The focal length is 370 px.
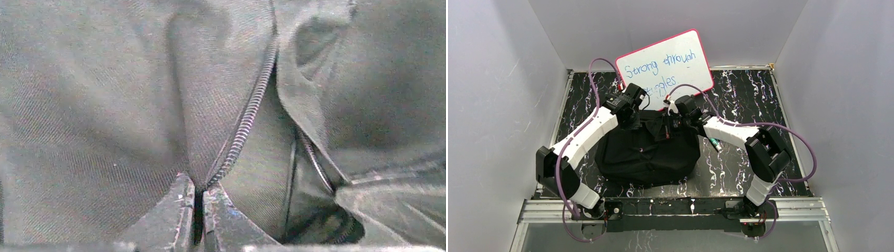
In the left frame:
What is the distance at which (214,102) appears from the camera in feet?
0.50

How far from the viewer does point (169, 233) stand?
0.08 metres

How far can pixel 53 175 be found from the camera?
0.604 ft

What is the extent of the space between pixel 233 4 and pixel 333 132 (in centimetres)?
10.8

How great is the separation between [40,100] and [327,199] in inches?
6.74

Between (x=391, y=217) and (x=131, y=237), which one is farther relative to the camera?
(x=391, y=217)

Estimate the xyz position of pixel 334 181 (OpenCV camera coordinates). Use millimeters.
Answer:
(65, 33, 215)

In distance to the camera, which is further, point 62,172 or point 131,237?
point 62,172

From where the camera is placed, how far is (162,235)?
0.269 feet

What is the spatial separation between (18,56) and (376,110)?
20.5 centimetres

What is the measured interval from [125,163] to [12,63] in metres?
0.07

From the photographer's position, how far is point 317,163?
21.4cm

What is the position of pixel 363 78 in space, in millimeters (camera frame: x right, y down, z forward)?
(84, -28, 225)

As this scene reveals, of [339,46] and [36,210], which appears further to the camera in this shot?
[339,46]

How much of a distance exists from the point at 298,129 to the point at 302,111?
0.047 ft

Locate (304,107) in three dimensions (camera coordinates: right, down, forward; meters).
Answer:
(0.044, -0.010, 0.200)

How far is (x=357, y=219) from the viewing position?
0.21 meters

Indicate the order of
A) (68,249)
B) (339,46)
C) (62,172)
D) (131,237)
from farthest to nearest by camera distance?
(339,46), (62,172), (131,237), (68,249)

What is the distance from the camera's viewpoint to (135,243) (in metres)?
0.08

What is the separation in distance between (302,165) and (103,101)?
11.8cm

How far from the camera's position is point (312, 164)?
21.5 cm

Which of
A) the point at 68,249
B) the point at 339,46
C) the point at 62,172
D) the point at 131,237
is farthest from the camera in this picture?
the point at 339,46

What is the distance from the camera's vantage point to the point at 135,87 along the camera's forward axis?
17.7 centimetres
